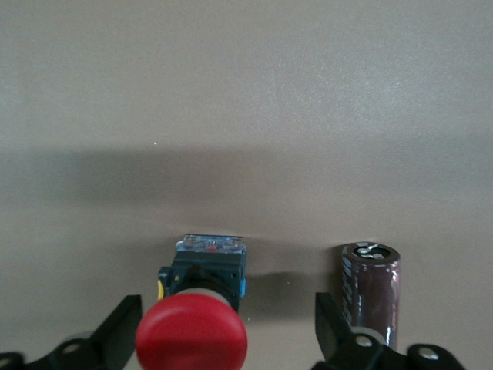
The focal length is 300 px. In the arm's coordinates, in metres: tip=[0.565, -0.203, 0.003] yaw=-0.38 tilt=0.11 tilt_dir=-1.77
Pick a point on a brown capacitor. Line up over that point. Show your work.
Brown capacitor: at (370, 290)
Where the gripper would land: (231, 285)
Offset right in the image ≈ 0.076 m
Offset up in the image ≈ 0.006 m
Image right, in the arm's axes = (cos(yaw), sin(yaw)) = (cos(-0.38), sin(-0.38)) = (0.929, -0.371)
Image up, in the arm's axes = (-sin(yaw), cos(yaw)) = (0.371, 0.929)
Move = offset right * image right + offset up * image up = 0.076 * (0.929, -0.371) + 0.006 * (0.371, 0.929) = (0.073, -0.023) m
Target = tip + move = (0.565, -0.203) + (0.073, -0.023) = (0.638, -0.226) m
Distance to move = sqrt(0.073^2 + (-0.023)^2) = 0.077 m
Lined up before moving (within 0.02 m)? 0.077 >= 0.02, so no
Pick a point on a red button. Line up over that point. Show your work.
Red button: at (192, 336)
Where the gripper would land: (231, 285)
Offset right in the image ≈ -0.010 m
Offset up in the image ≈ 0.024 m (measured in the arm's xy plane; from this camera angle, the point appears below the landing spot)
Image right, in the arm's axes = (cos(yaw), sin(yaw)) = (cos(-0.38), sin(-0.38)) = (0.929, -0.371)
Image up, in the arm's axes = (-sin(yaw), cos(yaw)) = (0.371, 0.929)
Move = offset right * image right + offset up * image up = -0.010 * (0.929, -0.371) + 0.024 * (0.371, 0.929) = (0.000, 0.026) m
Target = tip + move = (0.565, -0.203) + (0.000, 0.026) = (0.565, -0.177) m
Distance to move = sqrt(0.000^2 + 0.026^2) = 0.026 m
Lined up before moving (within 0.02 m)? 0.026 >= 0.02, so no
